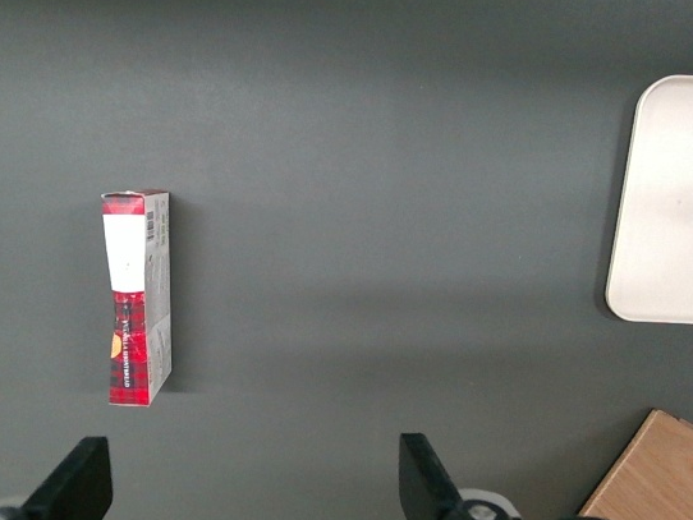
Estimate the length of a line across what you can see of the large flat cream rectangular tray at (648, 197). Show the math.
True size ≈ 24.9 cm
Edges: (648, 88), (648, 322)
Size in the image = 322 − 88 = 234 px
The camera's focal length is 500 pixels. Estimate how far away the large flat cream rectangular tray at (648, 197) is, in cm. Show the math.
Depth = focal length × true size ÷ size in the image = 500 × 24.9 ÷ 234 = 53.2 cm
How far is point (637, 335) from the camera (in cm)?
55.7
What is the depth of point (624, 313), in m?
0.55
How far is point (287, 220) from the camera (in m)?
0.53
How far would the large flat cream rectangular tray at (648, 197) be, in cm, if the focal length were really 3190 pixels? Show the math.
Depth = focal length × true size ÷ size in the image = 3190 × 24.9 ÷ 234 = 339.4 cm
